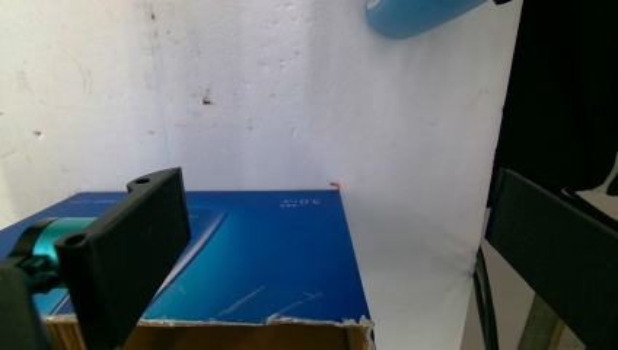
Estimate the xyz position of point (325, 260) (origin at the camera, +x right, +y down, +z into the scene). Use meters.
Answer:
(0.010, 0.050, 0.185)

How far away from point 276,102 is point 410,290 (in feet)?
0.775

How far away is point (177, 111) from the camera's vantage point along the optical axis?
0.895ft

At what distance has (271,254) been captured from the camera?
19.0 cm

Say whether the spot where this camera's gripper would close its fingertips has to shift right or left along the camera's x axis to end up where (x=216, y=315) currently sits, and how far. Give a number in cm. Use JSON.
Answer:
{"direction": "left", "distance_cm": 5.2}

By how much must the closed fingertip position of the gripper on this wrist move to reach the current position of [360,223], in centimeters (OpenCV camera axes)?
(4.0, 4.5, 19.6)

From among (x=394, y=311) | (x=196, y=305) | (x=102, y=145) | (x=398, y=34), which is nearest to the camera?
(x=196, y=305)

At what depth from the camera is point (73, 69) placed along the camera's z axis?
0.261m

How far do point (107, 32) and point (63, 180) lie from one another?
14.1cm

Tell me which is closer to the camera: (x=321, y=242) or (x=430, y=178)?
(x=321, y=242)

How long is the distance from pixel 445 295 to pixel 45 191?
0.410 metres

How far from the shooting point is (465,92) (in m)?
0.271

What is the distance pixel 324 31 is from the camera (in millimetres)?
254

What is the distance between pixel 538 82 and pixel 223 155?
322 mm

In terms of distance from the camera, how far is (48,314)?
13.0 cm

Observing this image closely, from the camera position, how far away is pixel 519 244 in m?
0.086

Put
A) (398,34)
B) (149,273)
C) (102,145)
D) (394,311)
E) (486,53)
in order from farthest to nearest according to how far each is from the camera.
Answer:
(394,311)
(102,145)
(486,53)
(398,34)
(149,273)

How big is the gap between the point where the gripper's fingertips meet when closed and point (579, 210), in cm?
6.6

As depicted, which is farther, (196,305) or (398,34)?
(398,34)

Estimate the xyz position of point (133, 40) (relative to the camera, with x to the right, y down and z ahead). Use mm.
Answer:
(-143, -109, 255)

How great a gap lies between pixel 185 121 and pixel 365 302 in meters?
0.212

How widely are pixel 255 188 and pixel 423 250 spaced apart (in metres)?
0.178

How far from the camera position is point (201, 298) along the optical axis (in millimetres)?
153

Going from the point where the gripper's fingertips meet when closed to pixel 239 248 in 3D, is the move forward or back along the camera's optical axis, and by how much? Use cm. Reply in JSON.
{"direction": "forward", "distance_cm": 8.5}

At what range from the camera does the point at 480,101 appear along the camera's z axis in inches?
10.75

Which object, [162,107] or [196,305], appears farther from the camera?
[162,107]

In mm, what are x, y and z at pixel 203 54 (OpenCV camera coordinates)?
(-87, -99, 259)
